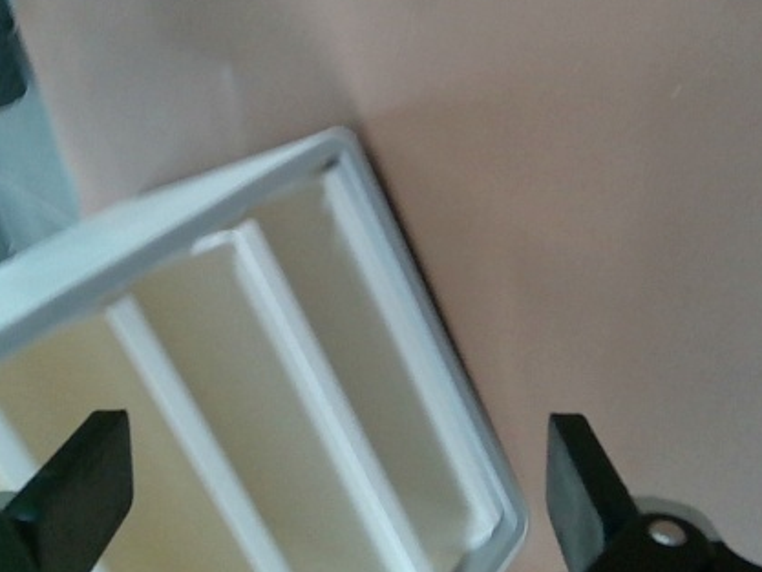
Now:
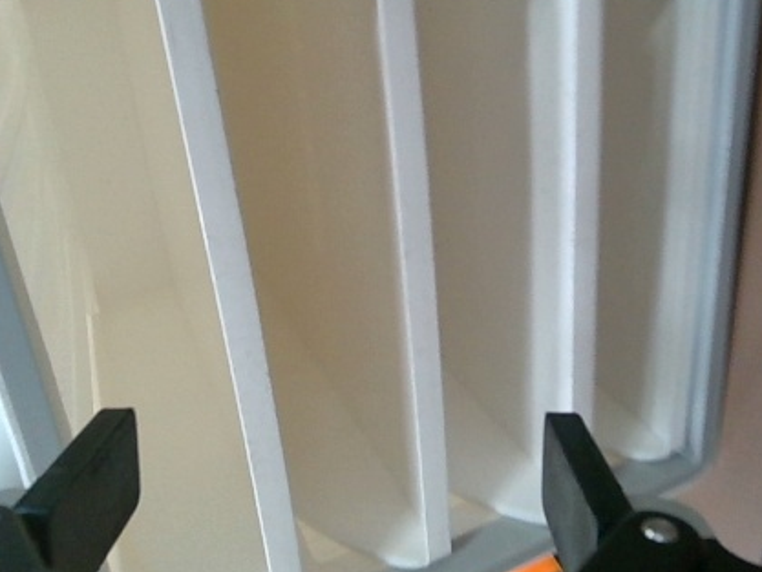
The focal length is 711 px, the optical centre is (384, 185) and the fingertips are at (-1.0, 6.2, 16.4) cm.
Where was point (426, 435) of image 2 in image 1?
out of view
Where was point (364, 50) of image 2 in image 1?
[125, 366]
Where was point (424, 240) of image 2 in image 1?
[224, 473]
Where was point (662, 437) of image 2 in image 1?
[484, 519]
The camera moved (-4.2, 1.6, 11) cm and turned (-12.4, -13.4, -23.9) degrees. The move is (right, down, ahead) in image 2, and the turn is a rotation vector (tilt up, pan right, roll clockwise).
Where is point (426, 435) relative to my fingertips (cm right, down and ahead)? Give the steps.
Same point in image 1: out of view, so can't triangulate
Depth: about 27.7 cm
Right of the camera = (x - centre x) * depth / focal length = (426 - 384) * 27.7 / 711 = 1.6 cm
Down from the camera = (y - centre y) * depth / focal length = (435 - 185) * 27.7 / 711 = 9.7 cm
From the fingertips = (right, down, depth) - fingertips = (1.6, 9.7, 27.7) - (-1.0, 6.2, 16.4) = (2.6, 3.5, 11.3) cm
If I closed now, would that point be between the fingertips? no
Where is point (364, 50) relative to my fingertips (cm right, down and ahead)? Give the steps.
Same point in image 1: (125, 366)
Lens distortion: small
Corrected for the turn = (125, 366) rotated by (12.4, 13.4, 23.9) degrees = (284, 128)
Parallax in x = 284 - 364 = -80 px
Pixels from centre = 284 - 384 = -100 px
Depth = (focal length * move right - pixels from centre * move ahead) / parallax = (711 * (-4.2) - (-100) * 11) / (-80) = (-2986.2 - (-1100)) / (-80) = -1886.2 / (-80) = 23.6 cm
Right of the camera = (x - centre x) * depth / focal length = (364 - 384) * 23.6 / 711 = -0.7 cm
Down from the camera = (y - centre y) * depth / focal length = (50 - 185) * 23.6 / 711 = -4.5 cm
From the fingertips = (right, down, depth) - fingertips = (-0.7, -4.5, 23.6) - (-1.0, 6.2, 16.4) = (0.3, -10.7, 7.2) cm
If I closed now, would that point be between the fingertips? no
